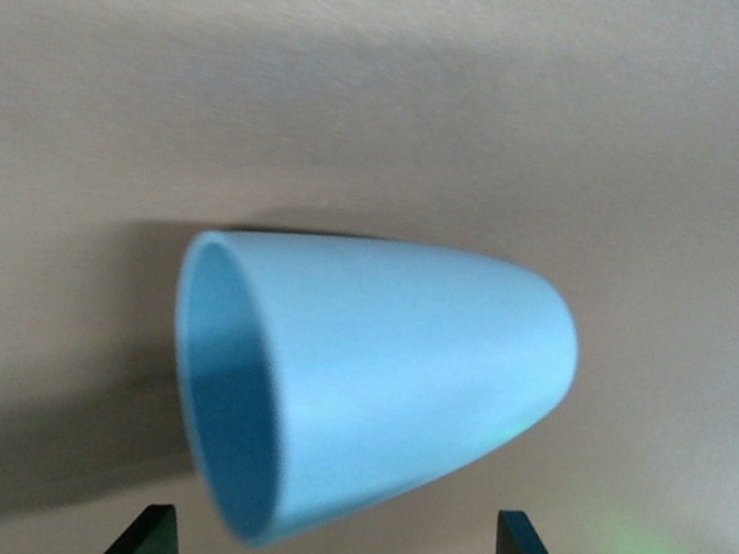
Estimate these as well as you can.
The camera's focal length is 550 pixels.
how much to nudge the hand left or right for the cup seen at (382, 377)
I'd say 1.3 centimetres right.
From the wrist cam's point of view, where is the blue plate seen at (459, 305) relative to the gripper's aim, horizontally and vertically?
I can't find the blue plate in this picture.
